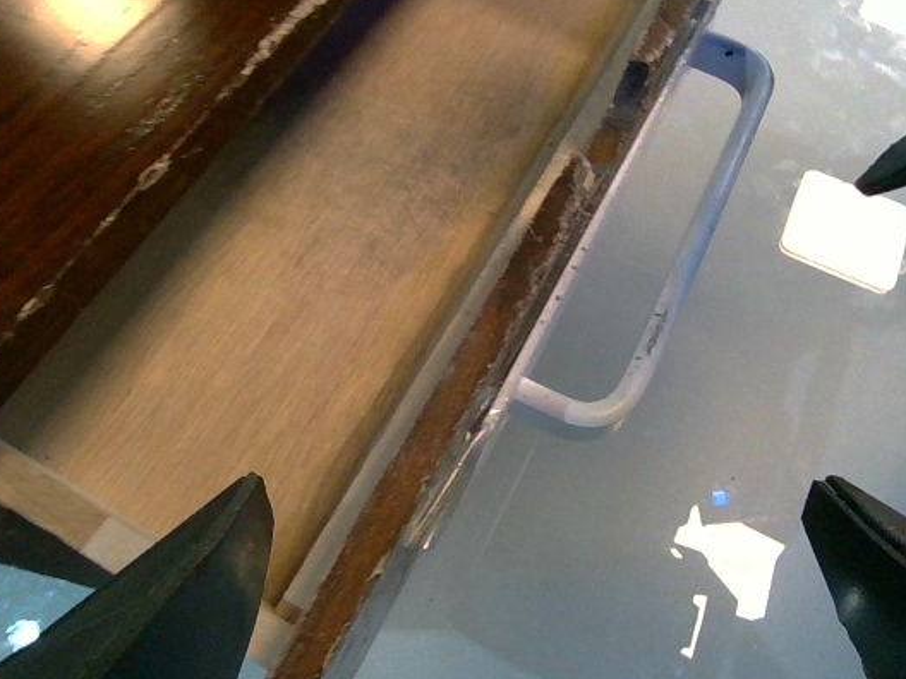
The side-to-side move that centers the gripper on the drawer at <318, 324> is 5.6 cm to the left.
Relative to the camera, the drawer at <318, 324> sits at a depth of 21.8 cm.
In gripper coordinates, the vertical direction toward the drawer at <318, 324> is down.
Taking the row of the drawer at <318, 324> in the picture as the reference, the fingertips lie below it.
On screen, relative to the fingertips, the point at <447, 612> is lower.
